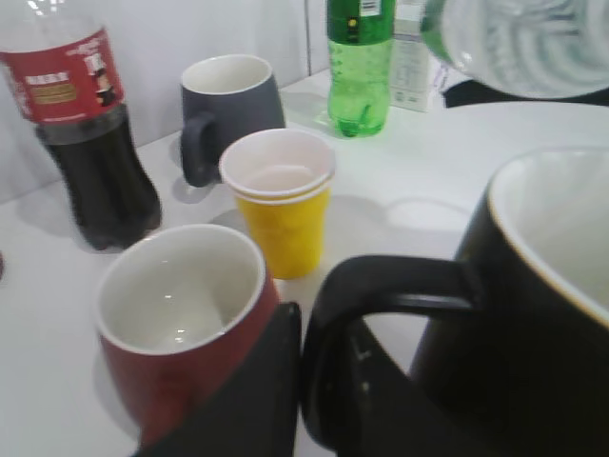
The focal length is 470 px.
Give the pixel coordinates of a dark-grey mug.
(x=229, y=109)
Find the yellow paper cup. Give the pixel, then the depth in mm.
(x=281, y=204), 269 millimeters
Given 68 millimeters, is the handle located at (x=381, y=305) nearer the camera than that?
No.
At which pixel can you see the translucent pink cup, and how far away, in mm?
The camera can't see the translucent pink cup from here.
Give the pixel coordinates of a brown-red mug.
(x=182, y=333)
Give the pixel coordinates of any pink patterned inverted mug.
I don't see any pink patterned inverted mug in this image.
